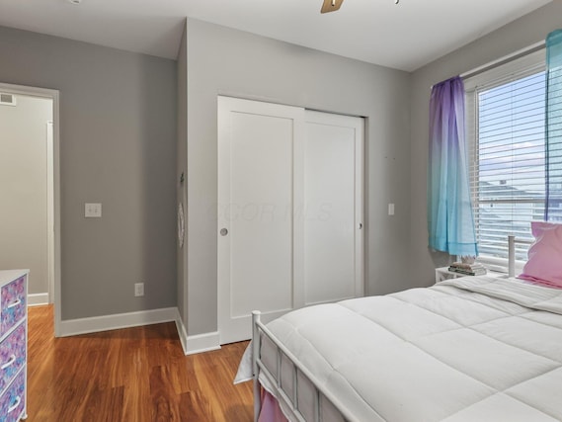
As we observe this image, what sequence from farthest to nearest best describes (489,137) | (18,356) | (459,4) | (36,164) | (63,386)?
(36,164) > (489,137) > (459,4) > (63,386) > (18,356)

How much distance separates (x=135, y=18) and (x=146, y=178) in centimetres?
131

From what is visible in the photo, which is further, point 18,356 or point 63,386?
point 63,386

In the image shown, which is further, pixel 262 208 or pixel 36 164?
pixel 36 164

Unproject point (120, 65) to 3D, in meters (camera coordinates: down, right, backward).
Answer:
(-1.34, -1.49, -2.66)

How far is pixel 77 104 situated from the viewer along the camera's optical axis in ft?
8.24

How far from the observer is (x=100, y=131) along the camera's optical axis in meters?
2.59

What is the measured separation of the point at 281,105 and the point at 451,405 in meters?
2.42

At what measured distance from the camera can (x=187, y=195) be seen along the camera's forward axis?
7.42 ft

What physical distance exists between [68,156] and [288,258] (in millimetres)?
2133

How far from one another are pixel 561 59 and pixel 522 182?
0.87 meters

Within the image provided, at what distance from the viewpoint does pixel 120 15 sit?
219cm

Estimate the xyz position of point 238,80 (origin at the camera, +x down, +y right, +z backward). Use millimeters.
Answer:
(-1079, -354, -2422)

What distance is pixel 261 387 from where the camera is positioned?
4.56 ft

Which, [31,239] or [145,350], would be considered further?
[31,239]

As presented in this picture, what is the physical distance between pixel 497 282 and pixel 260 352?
1.44 metres

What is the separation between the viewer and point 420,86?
10.7 ft

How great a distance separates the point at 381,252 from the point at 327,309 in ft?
6.73

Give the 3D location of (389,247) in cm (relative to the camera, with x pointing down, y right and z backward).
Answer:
(40, 117, -325)

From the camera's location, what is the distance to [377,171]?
125 inches

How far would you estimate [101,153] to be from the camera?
260cm

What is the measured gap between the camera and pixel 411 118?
3351 mm

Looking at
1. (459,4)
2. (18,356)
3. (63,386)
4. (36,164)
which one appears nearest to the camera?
(18,356)
